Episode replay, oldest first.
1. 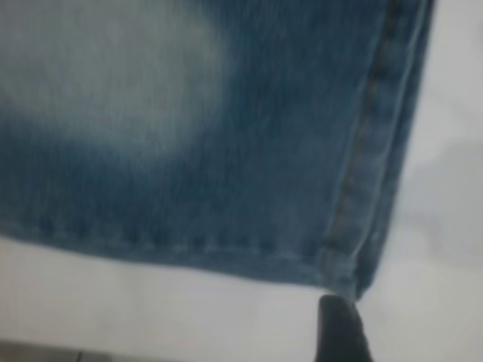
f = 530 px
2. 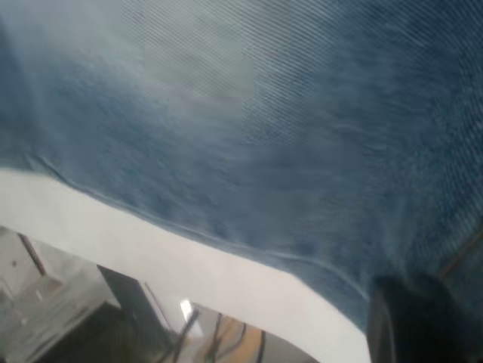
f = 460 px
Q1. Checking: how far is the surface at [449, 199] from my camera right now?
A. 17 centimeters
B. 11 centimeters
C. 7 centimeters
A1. B

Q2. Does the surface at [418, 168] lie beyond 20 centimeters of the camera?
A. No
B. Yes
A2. A

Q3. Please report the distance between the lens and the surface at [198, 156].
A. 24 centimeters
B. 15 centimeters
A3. B

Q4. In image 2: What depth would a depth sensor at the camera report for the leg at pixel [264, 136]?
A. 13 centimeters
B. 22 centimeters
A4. A

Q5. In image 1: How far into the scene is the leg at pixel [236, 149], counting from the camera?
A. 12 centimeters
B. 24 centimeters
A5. B

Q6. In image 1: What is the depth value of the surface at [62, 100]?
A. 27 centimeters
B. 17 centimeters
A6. A

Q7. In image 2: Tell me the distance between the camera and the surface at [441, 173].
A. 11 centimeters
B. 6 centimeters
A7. A

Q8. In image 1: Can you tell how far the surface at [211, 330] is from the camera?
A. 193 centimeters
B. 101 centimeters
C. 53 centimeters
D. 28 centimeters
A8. D

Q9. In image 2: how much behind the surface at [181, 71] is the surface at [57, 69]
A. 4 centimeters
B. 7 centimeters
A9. A

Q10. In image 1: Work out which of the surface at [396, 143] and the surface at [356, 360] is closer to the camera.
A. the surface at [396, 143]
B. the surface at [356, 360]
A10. B

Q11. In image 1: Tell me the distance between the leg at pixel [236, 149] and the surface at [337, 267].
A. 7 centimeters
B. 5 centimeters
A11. A

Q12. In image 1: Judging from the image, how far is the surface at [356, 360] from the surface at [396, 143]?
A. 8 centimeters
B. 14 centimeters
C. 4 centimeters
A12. B

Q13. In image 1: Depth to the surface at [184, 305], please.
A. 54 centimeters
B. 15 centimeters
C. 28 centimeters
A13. C

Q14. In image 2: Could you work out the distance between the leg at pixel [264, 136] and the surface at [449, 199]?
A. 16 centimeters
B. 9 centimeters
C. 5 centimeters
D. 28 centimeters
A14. C

